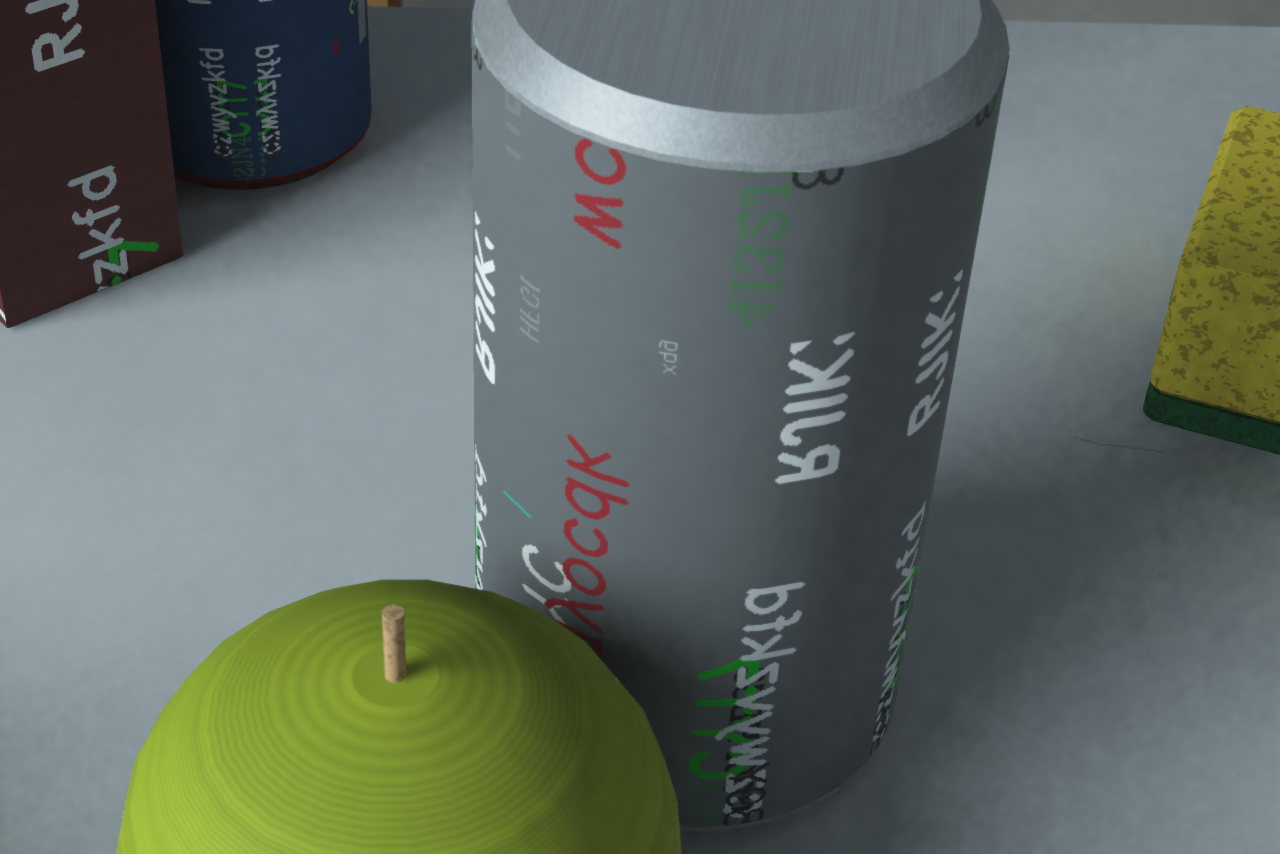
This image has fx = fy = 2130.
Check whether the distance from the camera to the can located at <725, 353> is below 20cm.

Nope

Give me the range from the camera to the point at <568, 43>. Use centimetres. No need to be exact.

25cm or so.

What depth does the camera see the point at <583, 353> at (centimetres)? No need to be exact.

The depth is 26cm.

